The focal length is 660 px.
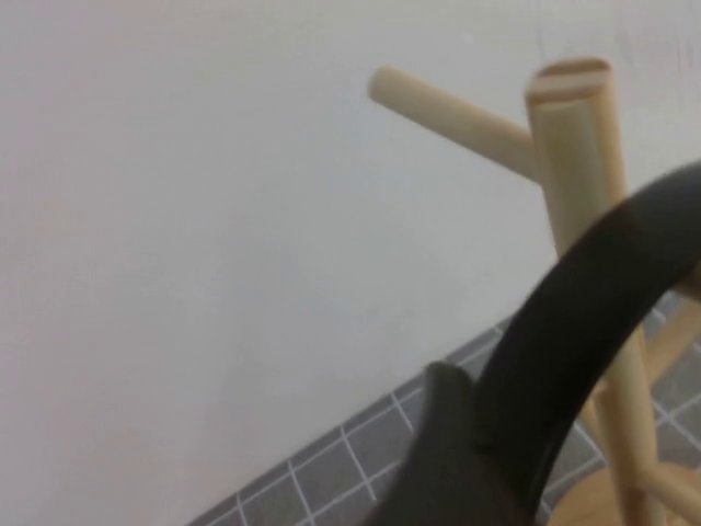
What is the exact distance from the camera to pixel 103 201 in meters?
0.411

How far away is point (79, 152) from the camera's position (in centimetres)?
39.3

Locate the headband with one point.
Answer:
(579, 318)

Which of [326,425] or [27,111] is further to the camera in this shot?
[326,425]

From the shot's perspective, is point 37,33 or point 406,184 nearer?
point 37,33

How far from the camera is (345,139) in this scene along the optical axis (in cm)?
44.3

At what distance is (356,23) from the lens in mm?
410

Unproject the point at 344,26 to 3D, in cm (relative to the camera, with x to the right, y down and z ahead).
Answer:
(0.1, -15.0, 40.8)

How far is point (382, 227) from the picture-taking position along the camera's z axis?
48.8 cm

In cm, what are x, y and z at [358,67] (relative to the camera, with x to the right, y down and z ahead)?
(1.0, -13.0, 42.4)

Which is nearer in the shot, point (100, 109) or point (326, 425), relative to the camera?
point (100, 109)

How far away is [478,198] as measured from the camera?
0.504m

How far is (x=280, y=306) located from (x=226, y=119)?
145 millimetres

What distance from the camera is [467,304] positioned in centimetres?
54.7

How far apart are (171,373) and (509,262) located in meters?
0.279

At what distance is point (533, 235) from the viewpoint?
0.537 m

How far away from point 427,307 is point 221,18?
0.269 metres

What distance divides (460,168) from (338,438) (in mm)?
238
